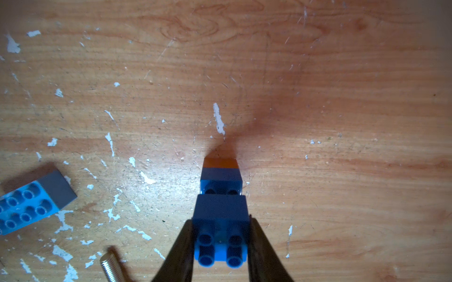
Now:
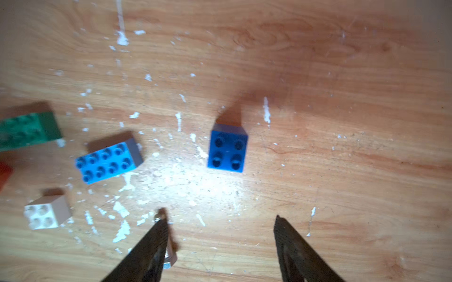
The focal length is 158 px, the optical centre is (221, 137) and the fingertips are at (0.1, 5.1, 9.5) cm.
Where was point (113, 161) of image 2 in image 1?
[28, 205]
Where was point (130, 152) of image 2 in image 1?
[47, 193]
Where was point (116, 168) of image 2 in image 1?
[31, 214]
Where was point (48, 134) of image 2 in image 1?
out of view
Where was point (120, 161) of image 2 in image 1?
[37, 204]
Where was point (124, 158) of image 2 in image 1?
[42, 200]
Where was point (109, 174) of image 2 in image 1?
[26, 222]
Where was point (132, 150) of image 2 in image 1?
[52, 188]
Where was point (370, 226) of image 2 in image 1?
[357, 239]
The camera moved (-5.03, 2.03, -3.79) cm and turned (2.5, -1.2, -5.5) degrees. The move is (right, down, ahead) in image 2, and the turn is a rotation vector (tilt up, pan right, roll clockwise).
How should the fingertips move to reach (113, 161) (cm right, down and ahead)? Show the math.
Same point in image 1: (28, 205)
Lens distortion: small
Corrected for the turn = (28, 205) rotated by (-2.5, 1.2, 5.5) degrees = (27, 193)
Disparity in x = 27 - 113 = -86 px
Pixels from centre = 27 - 221 = -194 px
Depth = (focal length * move right - pixels from centre * move ahead) / disparity = (158 * (-5.03) - (-194) * (-3.79)) / (-86) = (-794.74 - 735.26) / (-86) = -1530 / (-86) = 17.8 cm
Right of the camera ≈ -12.2 cm
Down from the camera ≈ 2.5 cm
Offset = (right, down, depth) - fingertips = (-12.2, 2.5, 17.8) - (0.1, 5.1, 9.5) = (-12.3, -2.6, 8.3) cm
Would closing now pinch that exact spot? no
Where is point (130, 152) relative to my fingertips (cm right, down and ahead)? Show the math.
Same point in image 1: (47, 193)
Lens distortion: small
Corrected for the turn = (47, 193) rotated by (-2.5, 1.2, 5.5) degrees = (47, 183)
Disparity in x = 47 - 130 = -83 px
Pixels from centre = 47 - 221 = -174 px
Depth = (focal length * move right - pixels from centre * move ahead) / disparity = (158 * (-5.03) - (-174) * (-3.79)) / (-83) = (-794.74 - 659.46) / (-83) = -1454.2 / (-83) = 17.5 cm
Right of the camera = (x - centre x) * depth / focal length = (130 - 221) * 17.5 / 158 = -10.1 cm
Down from the camera = (y - centre y) * depth / focal length = (152 - 137) * 17.5 / 158 = 1.7 cm
Offset = (right, down, depth) - fingertips = (-10.1, 1.7, 17.5) - (0.1, 5.1, 9.5) = (-10.2, -3.4, 8.0) cm
Would closing now pinch that exact spot? no
